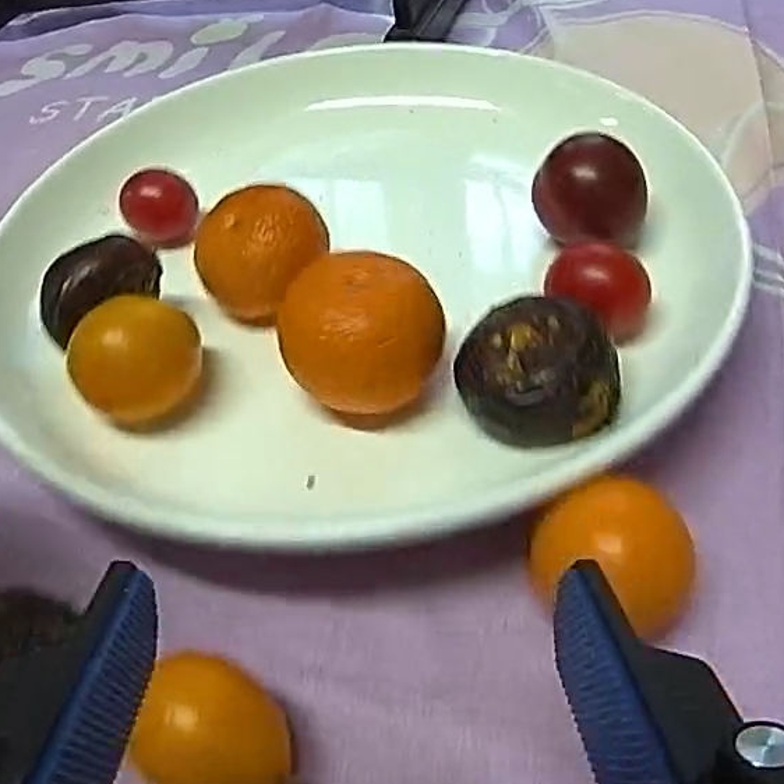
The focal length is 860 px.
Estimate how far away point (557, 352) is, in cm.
21.5
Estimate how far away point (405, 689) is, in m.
0.190
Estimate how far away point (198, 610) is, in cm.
21.2
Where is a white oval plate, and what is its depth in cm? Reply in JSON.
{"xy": [419, 149], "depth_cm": 33.7}
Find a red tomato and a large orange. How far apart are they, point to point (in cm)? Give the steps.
Red tomato: at (597, 275), depth ≈ 23.7 cm
Large orange: at (356, 320), depth ≈ 22.3 cm
Offset in the image plane ≈ 7.0 cm
Depth offset = 23.7 − 22.3 = 1.4 cm
Straight-line distance = √(offset in the image plane² + depth offset²) = √(7.0² + 1.4²) = 7.1 cm
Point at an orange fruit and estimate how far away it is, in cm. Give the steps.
Position in the image: (264, 237)
Edge pixels: (213, 297), (298, 193)
Size in the image = √((298 − 213)² + (297 − 193)²) = 134 px
True size ≈ 4.2 cm
Depth = focal length × true size / size in the image = 860 × 4.2 / 134 = 27.0 cm
